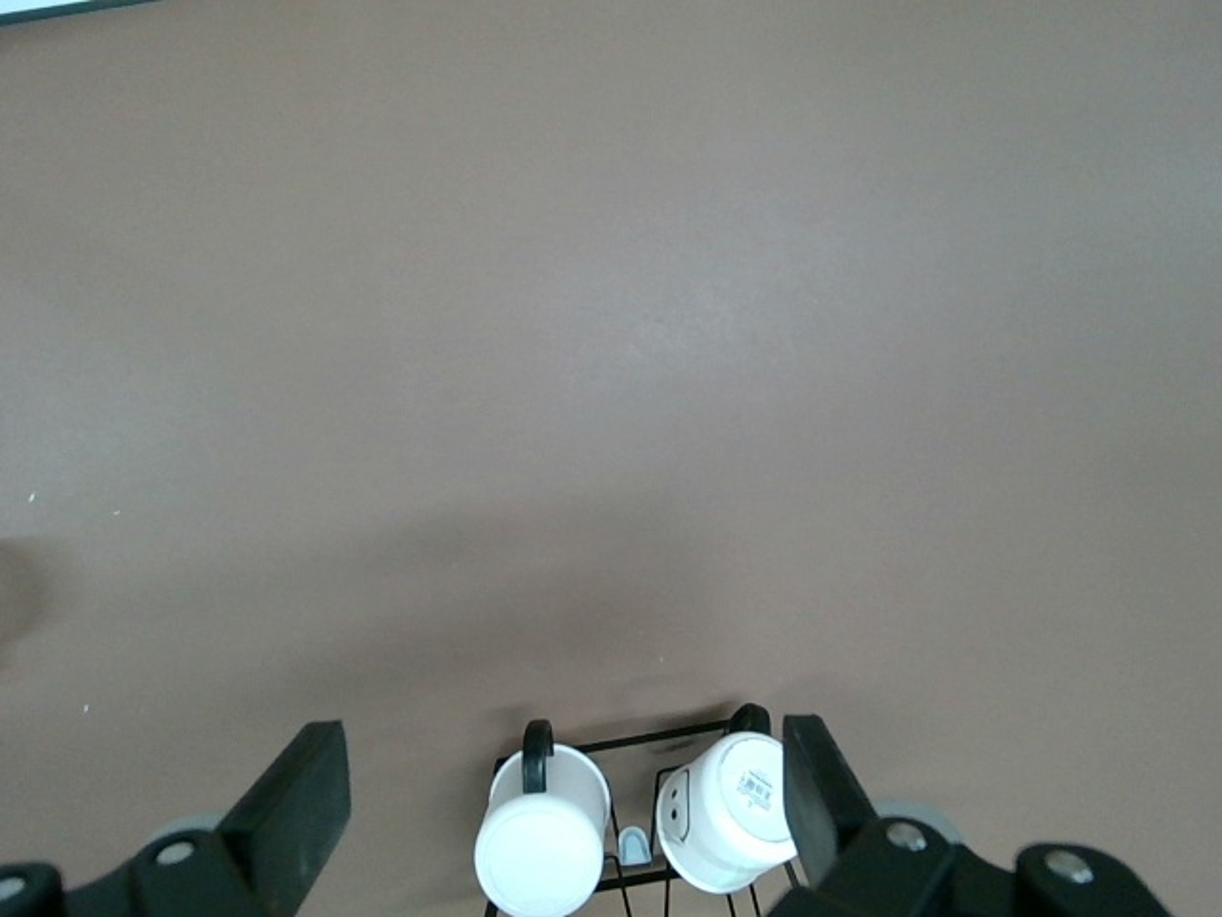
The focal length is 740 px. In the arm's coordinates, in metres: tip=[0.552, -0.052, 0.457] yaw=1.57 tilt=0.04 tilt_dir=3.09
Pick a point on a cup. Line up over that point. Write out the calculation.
Cup: at (541, 854)
Going straight down, the gripper lands at: (596, 494)
Offset right in the image ~ -0.037 m
Offset up in the image ~ -0.219 m
Image right, in the arm's axes = (cos(yaw), sin(yaw)) = (cos(1.57), sin(1.57)) = (0.001, 1.000)
Image up, in the arm's axes = (-sin(yaw), cos(yaw)) = (-1.000, 0.001)
Move = offset right * image right + offset up * image up = -0.037 * (0.001, 1.000) + (-0.219) * (-1.000, 0.001) = (0.219, -0.037) m
Target = tip + move = (0.552, -0.052) + (0.219, -0.037) = (0.771, -0.089) m
Length of the move = sqrt(0.219**2 + (-0.037)**2) = 0.222 m
Lined up before moving (within 0.02 m)? 0.222 >= 0.02, so no
